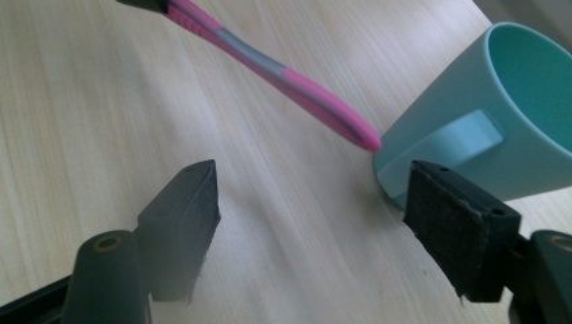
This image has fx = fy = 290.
Along the viewing direction, how far away is the mug at (486,115) (metres)? Return JSON. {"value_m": 0.126}
Is point (437,203) in front of point (362,292), as seen from the camera? Return JSON. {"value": true}
Can you measure point (437,203) to point (207,263) (metres)? Return JSON. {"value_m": 0.112}
What's the range from the camera to point (16,158) (metres)? Return JSON. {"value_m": 0.141}
How much distance lies between point (459,250) and the mug at (486,115), point to point (metres)? Return JSON. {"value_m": 0.077}
What's the camera depth reading for point (207,263) (metres)? Return JSON. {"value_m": 0.148}
distance from camera to point (459,250) (metres)? Return JSON. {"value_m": 0.077}
What's the distance from my viewpoint to point (394,193) (metres)? Return JSON. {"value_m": 0.157}
